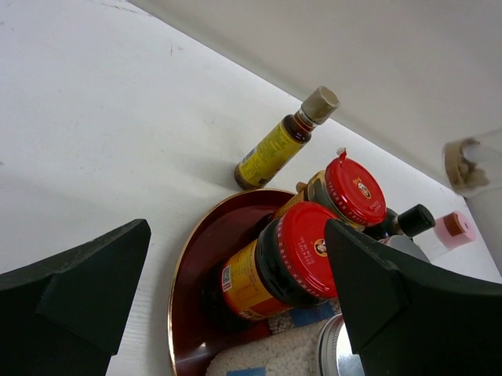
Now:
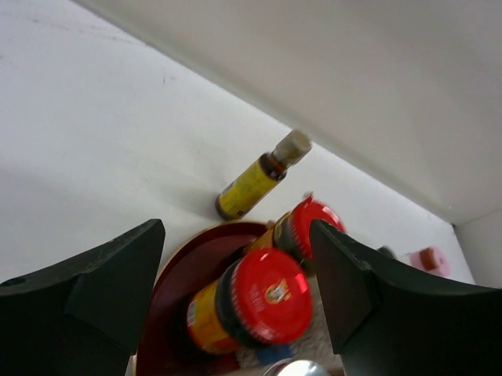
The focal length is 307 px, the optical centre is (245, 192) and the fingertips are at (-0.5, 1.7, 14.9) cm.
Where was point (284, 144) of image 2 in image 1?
[311, 102]
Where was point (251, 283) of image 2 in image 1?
[298, 236]
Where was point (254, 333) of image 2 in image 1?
[307, 287]
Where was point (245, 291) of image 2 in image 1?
[294, 244]
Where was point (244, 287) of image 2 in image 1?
[291, 241]
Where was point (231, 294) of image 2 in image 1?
[278, 248]
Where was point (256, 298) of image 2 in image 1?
[306, 251]
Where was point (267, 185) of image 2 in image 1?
[292, 148]
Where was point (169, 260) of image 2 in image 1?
[194, 230]
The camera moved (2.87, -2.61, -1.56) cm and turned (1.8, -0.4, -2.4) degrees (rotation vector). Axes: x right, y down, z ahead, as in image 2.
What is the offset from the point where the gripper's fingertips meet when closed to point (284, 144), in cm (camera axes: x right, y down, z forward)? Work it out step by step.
Match in image 1: (311, 102)
Lens distortion: small
With the camera's turn undone = (311, 102) rotated by (-1.8, 0.4, 2.4) degrees = (316, 115)
Parallax in x = 316 - 284 = 32 px
Pixels from centre = 316 - 245 = 71 px
Depth = (focal length * move right - pixels from centre * move ahead) / parallax = (307 * 2.87 - 71 * (-1.56)) / 32 = (881.09 - (-110.76)) / 32 = 991.85 / 32 = 31.0 cm
Right of the camera = (x - centre x) * depth / focal length = (284 - 245) * 31.0 / 307 = 3.9 cm
Down from the camera = (y - centre y) * depth / focal length = (144 - 192) * 31.0 / 307 = -4.8 cm
From the fingertips = (right, down, depth) - fingertips = (3.9, -4.8, 31.0) - (-0.5, 1.7, 14.9) = (4.4, -6.5, 16.1) cm
If I closed now, would that point be between the fingertips? no
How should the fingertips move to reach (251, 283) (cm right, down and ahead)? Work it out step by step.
Match in image 1: (298, 236)
Lens distortion: small
With the camera's turn undone = (298, 236) rotated by (-1.8, 0.4, 2.4) degrees = (298, 248)
Parallax in x = 298 - 251 = 47 px
Pixels from centre = 298 - 245 = 53 px
Depth = (focal length * move right - pixels from centre * move ahead) / parallax = (307 * 2.87 - 53 * (-1.56)) / 47 = (881.09 - (-82.68)) / 47 = 963.77 / 47 = 20.5 cm
Right of the camera = (x - centre x) * depth / focal length = (251 - 245) * 20.5 / 307 = 0.4 cm
Down from the camera = (y - centre y) * depth / focal length = (283 - 192) * 20.5 / 307 = 6.1 cm
From the fingertips = (right, down, depth) - fingertips = (0.4, 6.1, 20.5) - (-0.5, 1.7, 14.9) = (0.9, 4.4, 5.6) cm
If I closed now, would that point be between the fingertips? no
